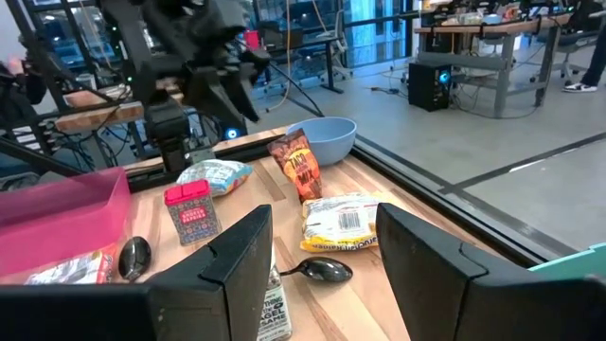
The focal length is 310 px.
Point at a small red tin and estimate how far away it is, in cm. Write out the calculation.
Position in the image: (187, 199)
Endpoints: (184, 185), (201, 239)
Size in the image = sqrt((201 - 184)^2 + (239 - 185)^2) = 57 px
Physical size ≈ 8.8 cm
Depth = focal length * physical size / size in the image = 310 * 8.8 / 57 = 47.9 cm
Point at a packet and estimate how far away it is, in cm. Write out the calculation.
Position in the image: (289, 148)
Endpoints: (285, 175), (316, 159)
Size in the image = sqrt((316 - 285)^2 + (175 - 159)^2) = 35 px
Physical size ≈ 6.2 cm
Depth = focal length * physical size / size in the image = 310 * 6.2 / 35 = 54.9 cm
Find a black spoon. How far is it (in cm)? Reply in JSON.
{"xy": [325, 269], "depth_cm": 36.9}
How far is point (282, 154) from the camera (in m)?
0.509
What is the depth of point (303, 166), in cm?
52.2
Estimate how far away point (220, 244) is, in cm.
7.4
